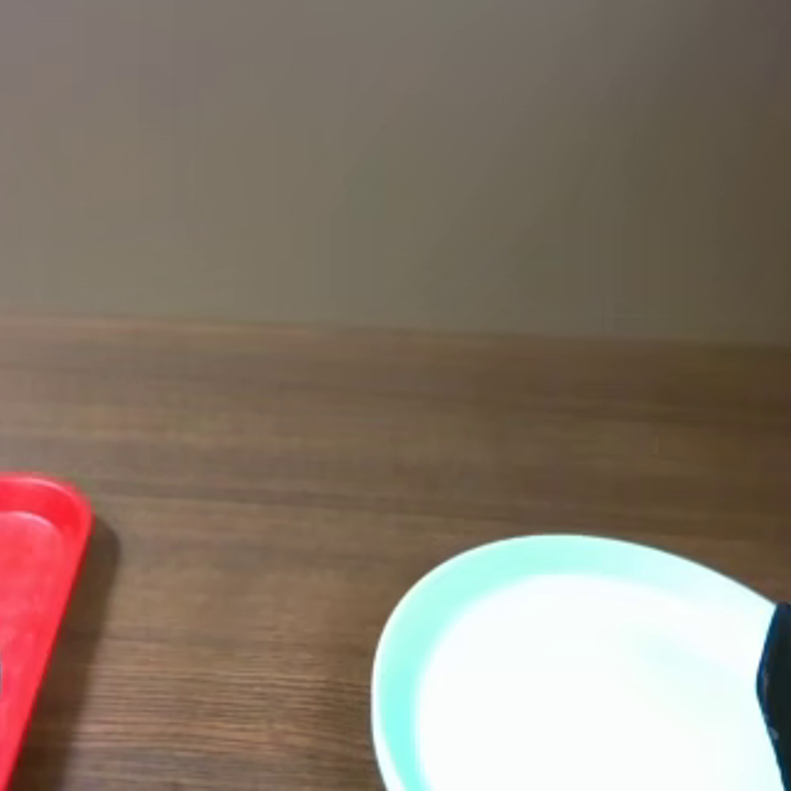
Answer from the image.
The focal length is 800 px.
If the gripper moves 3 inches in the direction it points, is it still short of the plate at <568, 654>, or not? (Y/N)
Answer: Y
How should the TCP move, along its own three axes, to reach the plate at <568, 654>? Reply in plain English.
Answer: It's 3.1 inches to the right, 7.2 inches down and 6.9 inches forward.
